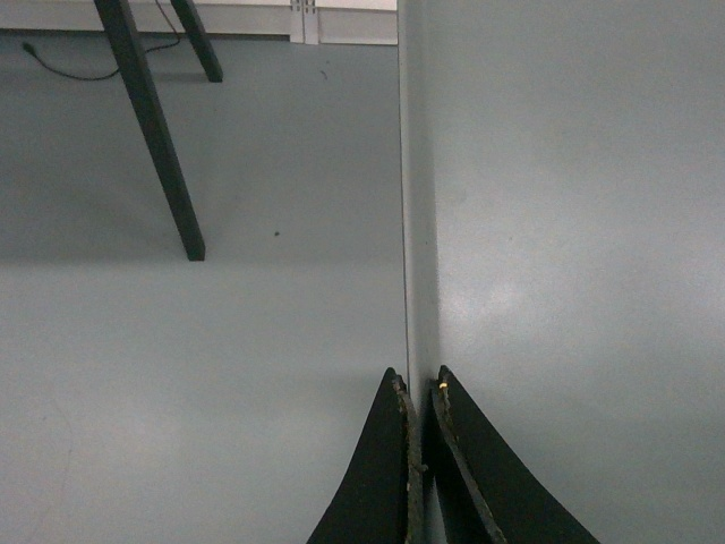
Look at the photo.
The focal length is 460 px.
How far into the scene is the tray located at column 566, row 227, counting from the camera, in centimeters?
~11.5 centimeters
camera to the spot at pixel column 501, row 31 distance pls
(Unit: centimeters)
~13.9 centimeters
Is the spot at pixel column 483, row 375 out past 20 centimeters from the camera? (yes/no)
no
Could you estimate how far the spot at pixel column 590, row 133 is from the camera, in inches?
~4.9 inches
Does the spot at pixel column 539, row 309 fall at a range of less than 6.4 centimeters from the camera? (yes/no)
no
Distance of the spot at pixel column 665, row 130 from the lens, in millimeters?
~124 millimeters
